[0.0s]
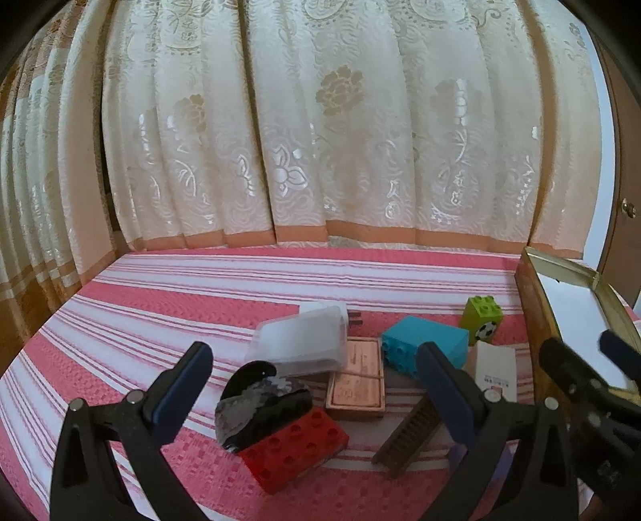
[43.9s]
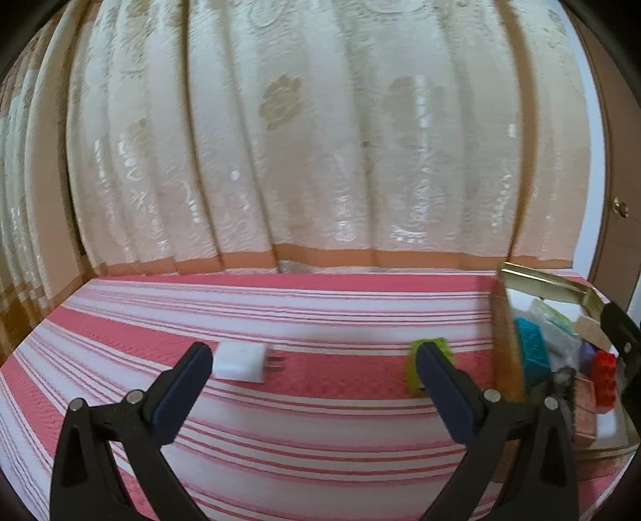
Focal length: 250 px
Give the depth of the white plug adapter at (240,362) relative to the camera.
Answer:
194 mm
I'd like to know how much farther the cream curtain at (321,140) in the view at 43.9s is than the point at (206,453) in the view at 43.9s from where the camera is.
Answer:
157 mm
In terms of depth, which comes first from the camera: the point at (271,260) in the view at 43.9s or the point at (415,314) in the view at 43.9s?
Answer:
The point at (415,314) in the view at 43.9s
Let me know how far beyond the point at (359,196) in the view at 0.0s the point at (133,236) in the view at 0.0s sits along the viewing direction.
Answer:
76 mm
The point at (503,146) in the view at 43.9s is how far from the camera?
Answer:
256 mm
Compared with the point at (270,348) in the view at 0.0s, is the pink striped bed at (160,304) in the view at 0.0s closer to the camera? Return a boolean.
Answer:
False
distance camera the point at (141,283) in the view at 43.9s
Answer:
382 mm
